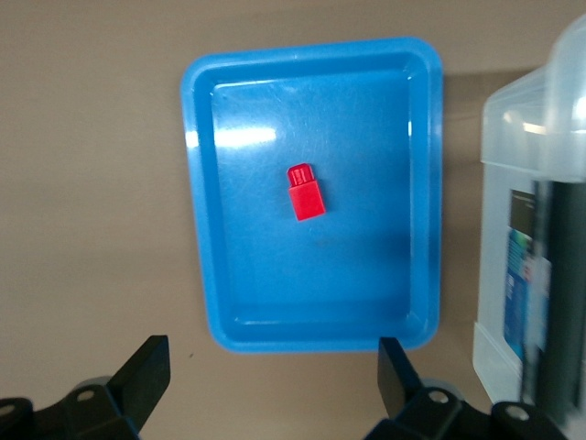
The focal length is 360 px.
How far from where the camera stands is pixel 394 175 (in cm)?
39.3

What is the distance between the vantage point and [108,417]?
91 mm

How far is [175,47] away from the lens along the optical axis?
0.379 m

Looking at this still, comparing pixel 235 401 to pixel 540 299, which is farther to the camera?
pixel 235 401

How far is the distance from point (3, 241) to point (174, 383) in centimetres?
27.8

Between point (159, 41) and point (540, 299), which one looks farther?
point (159, 41)

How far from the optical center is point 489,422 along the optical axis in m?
0.099

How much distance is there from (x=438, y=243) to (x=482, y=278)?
76mm

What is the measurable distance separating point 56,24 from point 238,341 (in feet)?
1.328

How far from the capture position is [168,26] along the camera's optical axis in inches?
14.75

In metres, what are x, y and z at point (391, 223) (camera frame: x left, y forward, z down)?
(-0.108, 0.403, -0.001)

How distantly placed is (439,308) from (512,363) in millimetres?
130

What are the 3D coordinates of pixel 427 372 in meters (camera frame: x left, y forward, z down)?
(-0.164, 0.439, 0.185)

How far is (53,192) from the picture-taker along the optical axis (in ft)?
1.379

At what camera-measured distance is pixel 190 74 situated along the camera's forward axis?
36.2cm

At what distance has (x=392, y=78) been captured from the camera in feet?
1.220

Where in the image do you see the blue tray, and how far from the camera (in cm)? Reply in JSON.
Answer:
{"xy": [275, 302], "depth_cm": 43.1}

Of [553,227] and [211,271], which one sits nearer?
[553,227]
